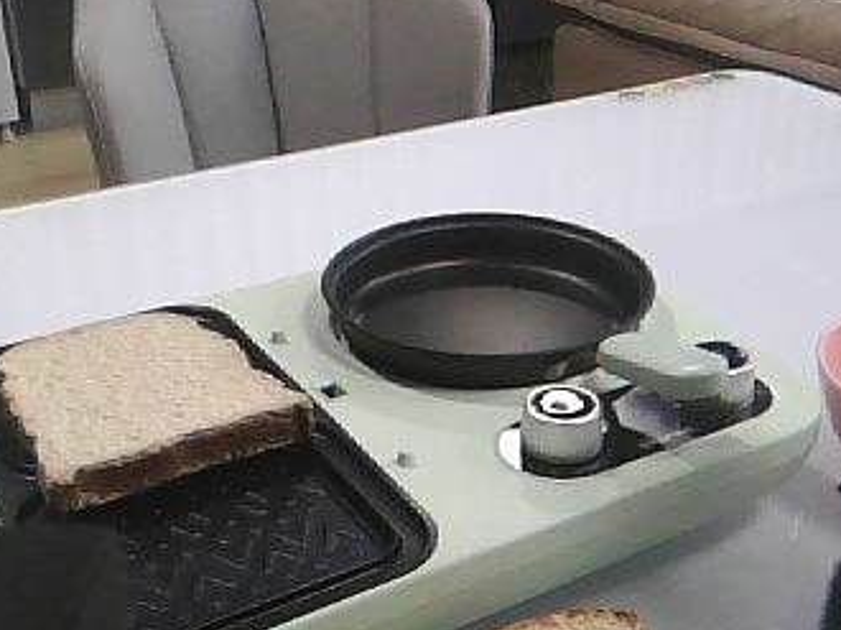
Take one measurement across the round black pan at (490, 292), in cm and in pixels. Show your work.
Real span ≈ 16.1 cm
Opposite edges: (322, 300), (653, 300)
Apparent span = 653 − 322 = 331 px
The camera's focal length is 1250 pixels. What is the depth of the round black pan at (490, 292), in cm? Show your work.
Depth = focal length × real span ÷ apparent span = 1250 × 16.1 ÷ 331 = 60.8 cm
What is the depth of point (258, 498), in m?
0.49
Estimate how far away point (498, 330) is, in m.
0.62
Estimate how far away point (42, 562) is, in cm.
9.8
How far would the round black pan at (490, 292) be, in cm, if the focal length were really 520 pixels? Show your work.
Depth = focal length × real span ÷ apparent span = 520 × 16.1 ÷ 331 = 25.3 cm
